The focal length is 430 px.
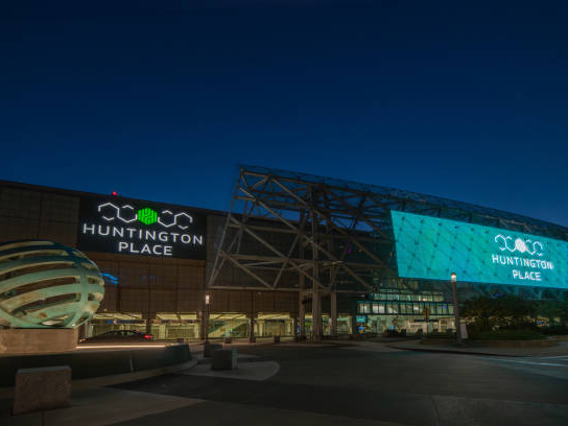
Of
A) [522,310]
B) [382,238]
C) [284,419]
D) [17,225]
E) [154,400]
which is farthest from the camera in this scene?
[382,238]

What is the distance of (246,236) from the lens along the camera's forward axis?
187 feet

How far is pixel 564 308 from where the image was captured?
149 ft

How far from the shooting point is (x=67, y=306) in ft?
41.0

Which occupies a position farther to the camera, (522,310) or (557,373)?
(522,310)

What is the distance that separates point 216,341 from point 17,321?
3126cm

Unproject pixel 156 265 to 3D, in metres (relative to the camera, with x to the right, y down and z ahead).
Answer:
(-15.65, 6.46, 52.06)

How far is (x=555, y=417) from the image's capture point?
22.7 ft

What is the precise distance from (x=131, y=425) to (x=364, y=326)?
174 ft

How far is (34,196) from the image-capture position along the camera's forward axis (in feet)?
146

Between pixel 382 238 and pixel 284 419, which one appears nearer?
pixel 284 419

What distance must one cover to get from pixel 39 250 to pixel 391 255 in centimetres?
4208

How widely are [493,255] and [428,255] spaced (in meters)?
10.4

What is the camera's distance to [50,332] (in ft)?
40.6

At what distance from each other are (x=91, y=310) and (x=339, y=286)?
154ft

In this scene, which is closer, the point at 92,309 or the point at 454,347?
the point at 92,309

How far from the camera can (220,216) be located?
55355 mm

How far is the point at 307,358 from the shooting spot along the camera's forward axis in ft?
67.2

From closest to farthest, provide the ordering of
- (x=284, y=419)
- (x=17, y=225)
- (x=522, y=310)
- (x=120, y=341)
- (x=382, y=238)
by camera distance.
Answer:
(x=284, y=419) → (x=120, y=341) → (x=522, y=310) → (x=17, y=225) → (x=382, y=238)

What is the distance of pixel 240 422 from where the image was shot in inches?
266

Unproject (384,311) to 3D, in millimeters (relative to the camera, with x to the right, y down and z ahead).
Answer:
(13963, 13679, 59032)

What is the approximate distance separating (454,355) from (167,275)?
38290 millimetres

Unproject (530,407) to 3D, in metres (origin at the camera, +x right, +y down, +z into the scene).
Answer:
(4.47, 3.53, 7.72)
